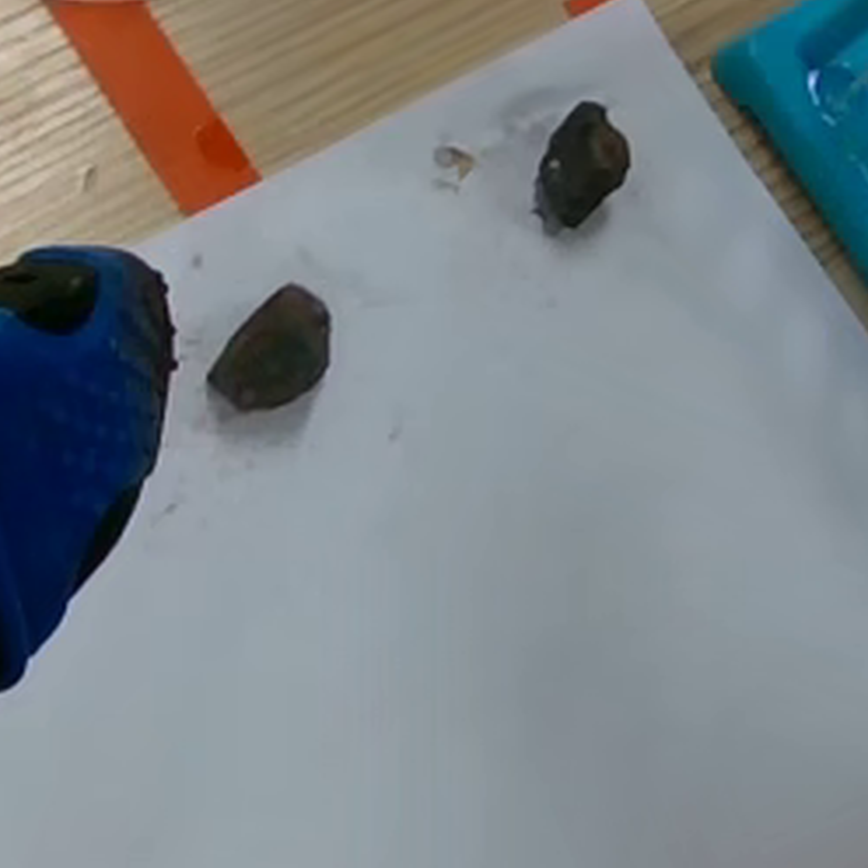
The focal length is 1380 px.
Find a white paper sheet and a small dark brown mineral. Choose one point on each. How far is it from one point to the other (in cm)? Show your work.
White paper sheet: at (498, 701), depth ≈ 29.0 cm
Small dark brown mineral: at (274, 358), depth ≈ 27.6 cm
Gap across the image ≈ 8.5 cm
Depth gap = 29.0 - 27.6 = 1.4 cm
Straight-line distance = √(gap across the image² + depth gap²) = √(8.5² + 1.4²) = 8.6 cm
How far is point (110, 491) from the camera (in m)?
0.107
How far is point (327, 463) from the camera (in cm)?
29.1
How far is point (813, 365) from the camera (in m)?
0.349
